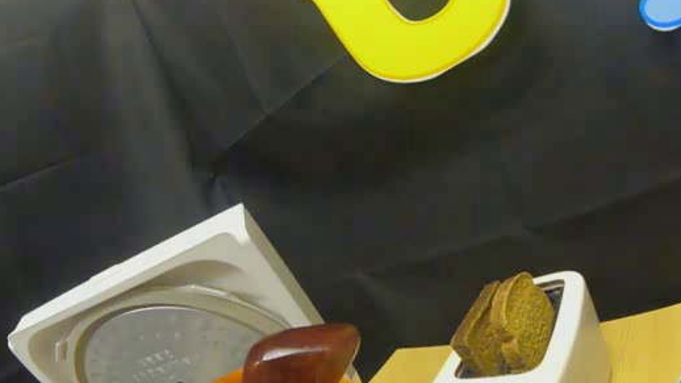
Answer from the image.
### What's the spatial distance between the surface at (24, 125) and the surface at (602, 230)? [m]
1.08

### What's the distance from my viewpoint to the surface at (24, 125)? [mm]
724

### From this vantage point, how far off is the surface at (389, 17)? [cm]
54

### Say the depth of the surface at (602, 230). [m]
0.47

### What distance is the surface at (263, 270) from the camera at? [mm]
214

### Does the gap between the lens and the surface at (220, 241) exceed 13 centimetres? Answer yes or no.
Yes.

